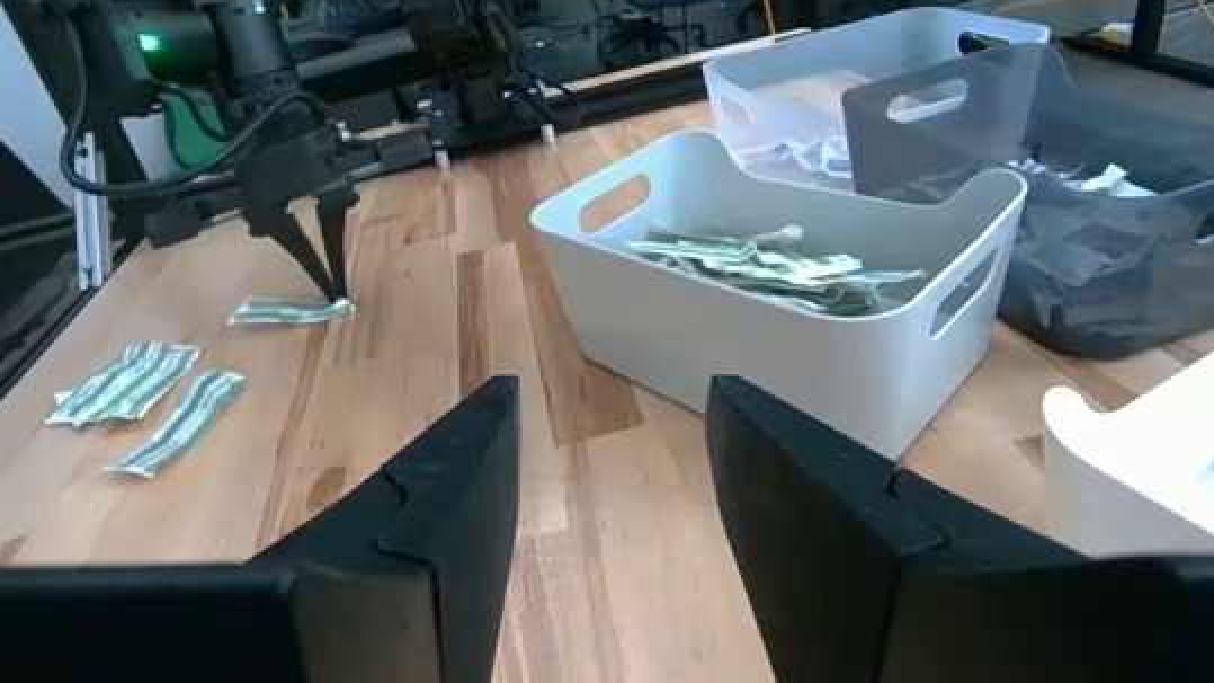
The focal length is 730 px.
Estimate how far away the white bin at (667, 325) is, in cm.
33.3
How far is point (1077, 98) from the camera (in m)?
0.440
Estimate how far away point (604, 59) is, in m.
3.518
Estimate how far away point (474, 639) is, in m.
0.074
